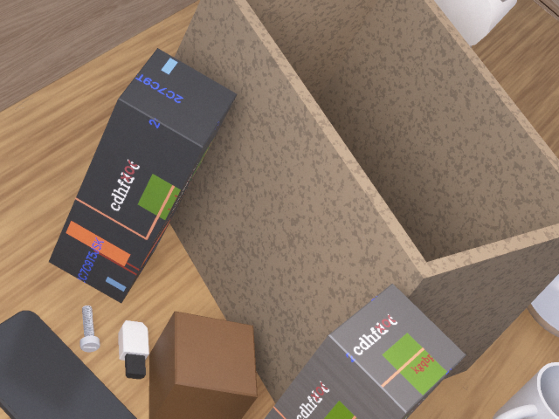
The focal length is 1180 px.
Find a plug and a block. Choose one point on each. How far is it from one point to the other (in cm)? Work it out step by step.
Plug: pixel (134, 348), depth ≈ 91.3 cm
Block: pixel (202, 369), depth ≈ 86.2 cm
Difference in the image plane ≈ 5.7 cm
Depth difference = 91.3 - 86.2 = 5.1 cm
Straight-line distance = sqrt(difference in the image plane^2 + depth difference^2) = sqrt(5.7^2 + 5.1^2) = 7.6 cm
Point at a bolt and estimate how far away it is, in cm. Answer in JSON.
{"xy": [89, 336], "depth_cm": 90.2}
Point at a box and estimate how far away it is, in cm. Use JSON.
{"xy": [140, 173], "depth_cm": 85.3}
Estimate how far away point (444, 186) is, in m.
1.021
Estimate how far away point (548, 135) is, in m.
1.336
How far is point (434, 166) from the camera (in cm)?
102.6
